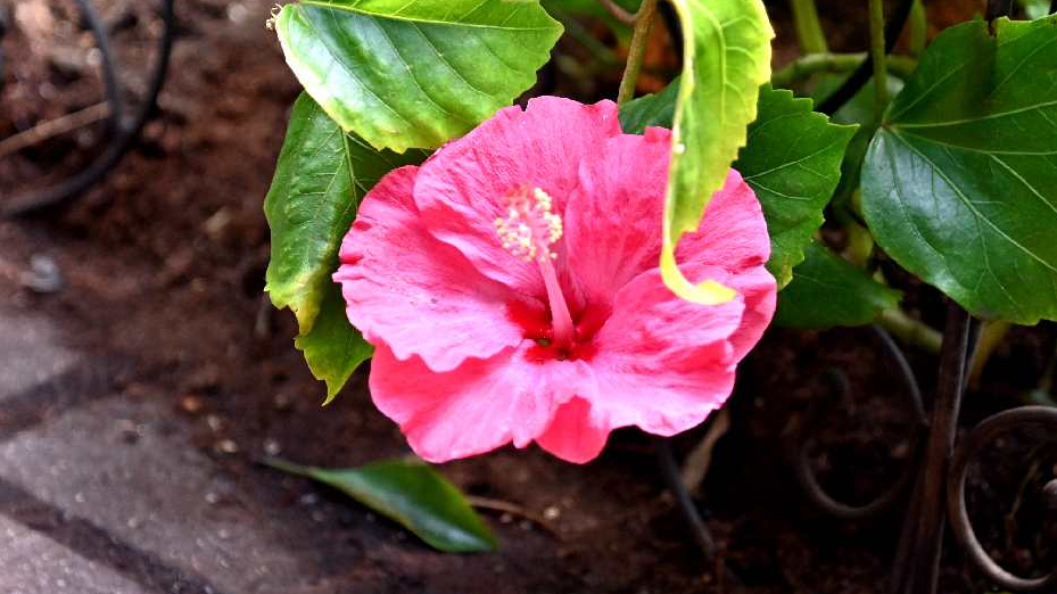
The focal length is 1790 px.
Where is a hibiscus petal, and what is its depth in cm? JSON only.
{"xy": [473, 399], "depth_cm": 46.6}
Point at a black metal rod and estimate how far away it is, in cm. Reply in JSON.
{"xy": [935, 487], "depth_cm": 58.3}
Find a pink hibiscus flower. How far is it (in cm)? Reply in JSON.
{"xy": [547, 289], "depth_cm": 49.9}
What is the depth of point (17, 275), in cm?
86.6
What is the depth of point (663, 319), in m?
0.474
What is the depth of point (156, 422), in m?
0.766
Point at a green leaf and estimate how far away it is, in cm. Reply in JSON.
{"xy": [711, 102], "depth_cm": 43.9}
